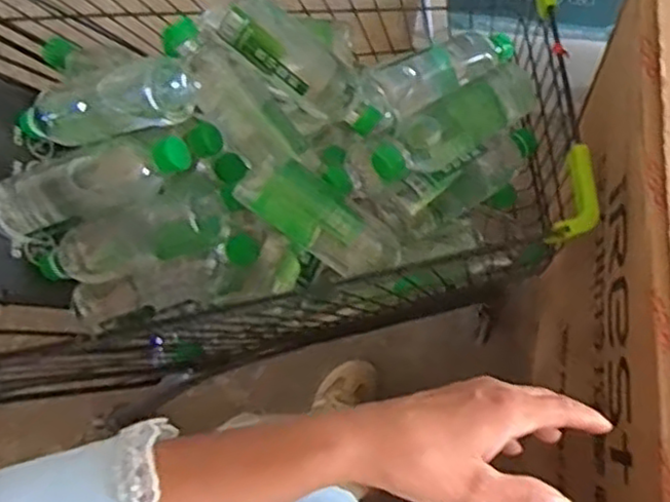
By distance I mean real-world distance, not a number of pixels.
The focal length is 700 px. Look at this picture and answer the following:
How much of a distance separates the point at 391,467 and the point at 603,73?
1.898 ft

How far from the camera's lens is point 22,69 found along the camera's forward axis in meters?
0.825

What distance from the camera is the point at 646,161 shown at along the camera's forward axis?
1.731ft

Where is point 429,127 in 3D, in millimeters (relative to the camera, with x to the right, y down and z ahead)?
(98, -126, 700)

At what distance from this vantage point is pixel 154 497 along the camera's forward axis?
1.184 ft

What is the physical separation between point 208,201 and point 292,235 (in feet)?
0.289

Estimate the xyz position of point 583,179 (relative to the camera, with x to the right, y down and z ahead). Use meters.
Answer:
(0.218, -0.063, 0.579)

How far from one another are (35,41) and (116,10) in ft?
0.333

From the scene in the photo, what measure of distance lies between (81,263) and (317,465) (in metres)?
0.523

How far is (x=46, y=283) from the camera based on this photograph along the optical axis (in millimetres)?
796

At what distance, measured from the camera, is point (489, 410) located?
1.180 ft

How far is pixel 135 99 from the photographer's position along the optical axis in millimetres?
721

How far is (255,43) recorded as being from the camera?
711mm

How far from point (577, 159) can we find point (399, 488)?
0.352m

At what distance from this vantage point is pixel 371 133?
0.739 metres

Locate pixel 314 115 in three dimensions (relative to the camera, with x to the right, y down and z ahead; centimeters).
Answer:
(-1.7, -15.7, 81.4)

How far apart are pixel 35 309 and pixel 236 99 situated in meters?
0.290

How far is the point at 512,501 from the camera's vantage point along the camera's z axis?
0.356 meters
